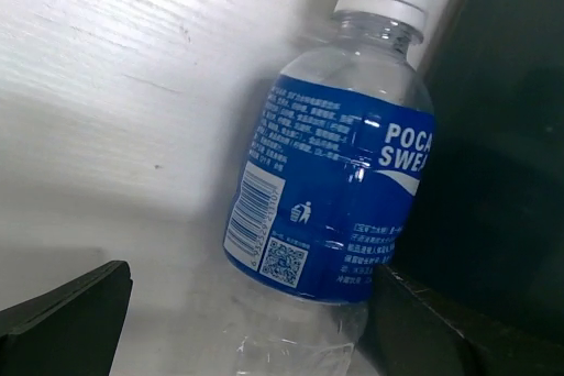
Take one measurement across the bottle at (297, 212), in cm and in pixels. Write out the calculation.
Actual size ≈ 5.9 cm
Edge pixels: (237, 192), (393, 246)
Apparent size = sqrt((393 - 237)^2 + (246 - 192)^2) = 165 px
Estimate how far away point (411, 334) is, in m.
0.110
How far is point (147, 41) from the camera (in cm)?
14.7
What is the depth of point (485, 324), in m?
0.091
